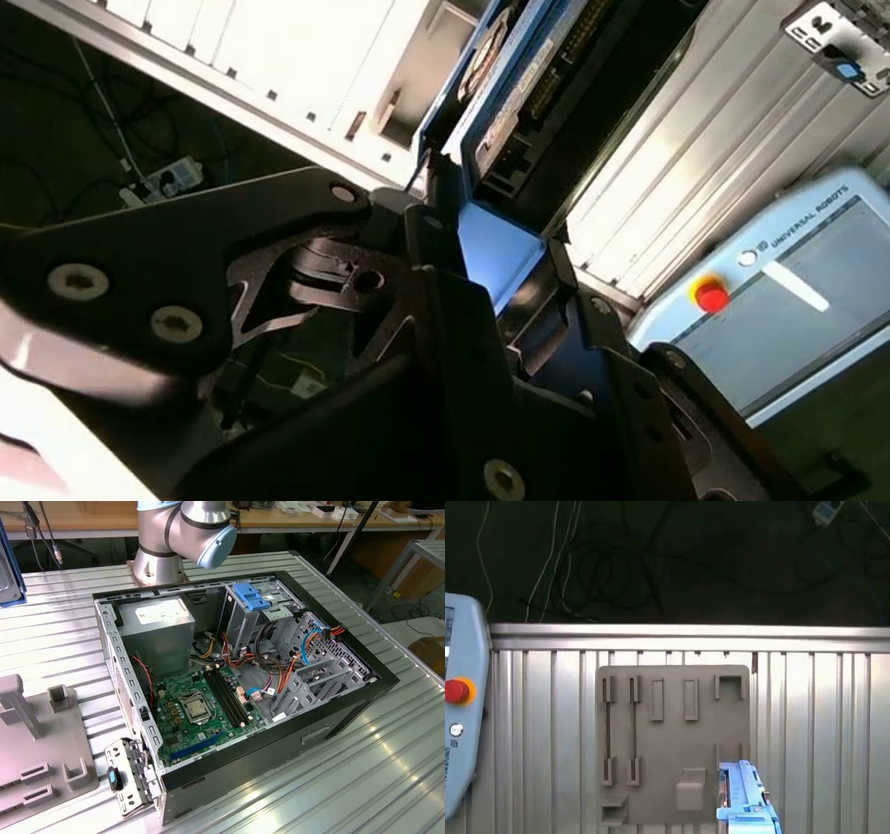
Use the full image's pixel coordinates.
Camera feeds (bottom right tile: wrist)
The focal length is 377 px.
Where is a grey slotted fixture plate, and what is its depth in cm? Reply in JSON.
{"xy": [673, 745], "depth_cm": 51.4}
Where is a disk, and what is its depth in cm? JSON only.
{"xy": [747, 811], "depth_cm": 15.6}
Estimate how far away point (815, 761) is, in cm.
52.9
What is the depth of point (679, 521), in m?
1.332
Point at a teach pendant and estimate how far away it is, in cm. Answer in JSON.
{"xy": [449, 717], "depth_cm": 47.9}
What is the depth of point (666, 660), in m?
0.522
